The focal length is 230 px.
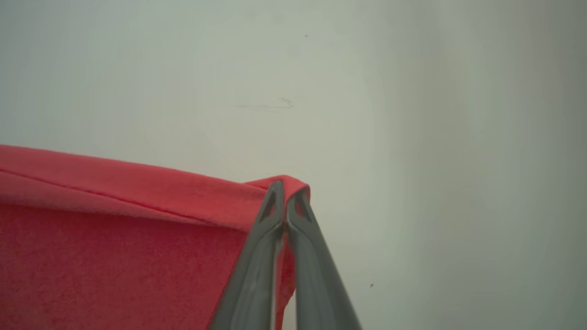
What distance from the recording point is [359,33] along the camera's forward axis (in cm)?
39.9

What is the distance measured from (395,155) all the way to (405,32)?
0.225m

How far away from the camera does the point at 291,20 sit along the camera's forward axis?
1.324 ft

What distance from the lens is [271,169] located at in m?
0.370

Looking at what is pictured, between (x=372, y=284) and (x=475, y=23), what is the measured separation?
0.523 metres

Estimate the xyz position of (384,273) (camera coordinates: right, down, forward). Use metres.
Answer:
(0.154, 0.158, 0.381)

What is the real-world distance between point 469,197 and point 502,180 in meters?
0.072

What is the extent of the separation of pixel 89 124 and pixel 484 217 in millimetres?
737

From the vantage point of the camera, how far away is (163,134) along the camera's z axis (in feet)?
1.309

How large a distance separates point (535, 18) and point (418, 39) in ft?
0.850

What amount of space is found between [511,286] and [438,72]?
16.41 inches

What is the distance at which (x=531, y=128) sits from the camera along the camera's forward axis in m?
0.402

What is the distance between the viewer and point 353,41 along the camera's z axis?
0.396 meters

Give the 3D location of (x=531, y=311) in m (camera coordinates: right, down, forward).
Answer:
(0.449, 0.249, 0.394)

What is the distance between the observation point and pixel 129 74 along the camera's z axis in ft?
1.303

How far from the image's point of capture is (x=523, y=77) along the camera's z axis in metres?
0.410

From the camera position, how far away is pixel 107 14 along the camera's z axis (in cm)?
38.2

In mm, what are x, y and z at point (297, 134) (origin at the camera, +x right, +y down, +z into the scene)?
(5, -80, 378)
